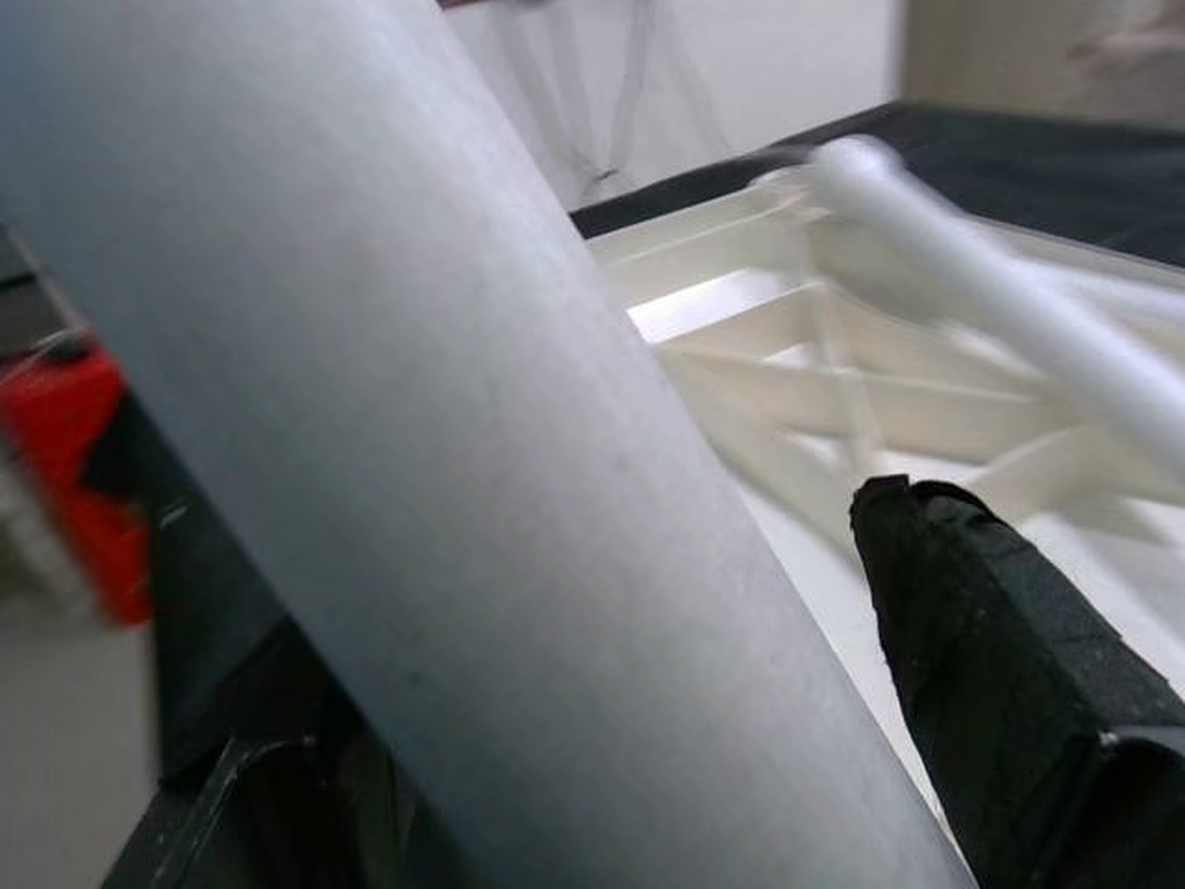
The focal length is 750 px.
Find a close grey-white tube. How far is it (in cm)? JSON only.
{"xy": [286, 199], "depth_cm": 5.5}
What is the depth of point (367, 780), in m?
0.065
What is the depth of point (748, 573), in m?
0.063
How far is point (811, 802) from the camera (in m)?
0.062
